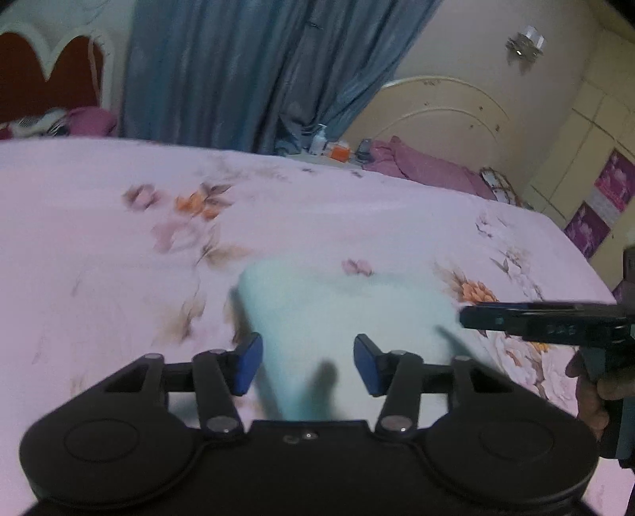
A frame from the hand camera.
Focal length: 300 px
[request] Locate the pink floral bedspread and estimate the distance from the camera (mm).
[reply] [119, 278], 223 millimeters
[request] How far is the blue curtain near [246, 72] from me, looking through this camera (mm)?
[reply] Roughly 1159 millimeters
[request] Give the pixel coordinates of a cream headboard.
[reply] [445, 119]
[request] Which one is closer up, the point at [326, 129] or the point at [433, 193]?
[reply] The point at [433, 193]
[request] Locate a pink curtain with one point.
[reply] Not in this picture
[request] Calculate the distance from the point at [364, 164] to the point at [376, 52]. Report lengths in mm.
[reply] Roughly 654 millimeters
